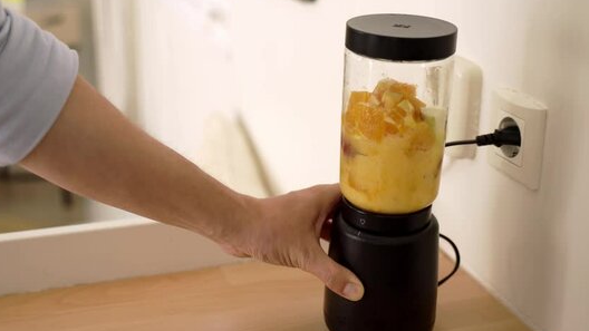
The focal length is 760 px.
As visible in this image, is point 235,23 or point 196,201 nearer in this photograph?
point 196,201

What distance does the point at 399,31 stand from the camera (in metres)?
0.72

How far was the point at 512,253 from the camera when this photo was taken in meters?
0.88

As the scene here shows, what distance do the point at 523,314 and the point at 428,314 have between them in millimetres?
134

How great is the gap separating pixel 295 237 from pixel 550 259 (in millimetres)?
273

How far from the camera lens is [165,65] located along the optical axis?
2.53m

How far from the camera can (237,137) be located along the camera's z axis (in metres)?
1.68

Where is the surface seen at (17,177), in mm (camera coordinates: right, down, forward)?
(-1323, 59, 3606)

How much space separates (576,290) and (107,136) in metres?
0.49

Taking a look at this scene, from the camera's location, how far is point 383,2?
1090 millimetres

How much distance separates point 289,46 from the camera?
56.6 inches

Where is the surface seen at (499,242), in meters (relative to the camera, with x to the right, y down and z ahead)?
(0.24, 0.09, 0.90)

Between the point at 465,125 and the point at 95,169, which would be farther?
the point at 465,125

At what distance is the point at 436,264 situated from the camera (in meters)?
0.82

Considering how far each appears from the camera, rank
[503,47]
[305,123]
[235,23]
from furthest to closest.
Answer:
1. [235,23]
2. [305,123]
3. [503,47]

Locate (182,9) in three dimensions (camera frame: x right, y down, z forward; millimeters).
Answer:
(-327, -455, 2214)

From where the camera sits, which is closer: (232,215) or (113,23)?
(232,215)

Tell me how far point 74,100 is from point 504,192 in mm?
490

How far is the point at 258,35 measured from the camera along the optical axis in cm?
161

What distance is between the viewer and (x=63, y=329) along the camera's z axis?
0.87 m

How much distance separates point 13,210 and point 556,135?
3.14m

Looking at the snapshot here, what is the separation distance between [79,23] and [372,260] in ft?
9.63

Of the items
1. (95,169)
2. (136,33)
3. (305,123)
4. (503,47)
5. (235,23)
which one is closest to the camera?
(95,169)
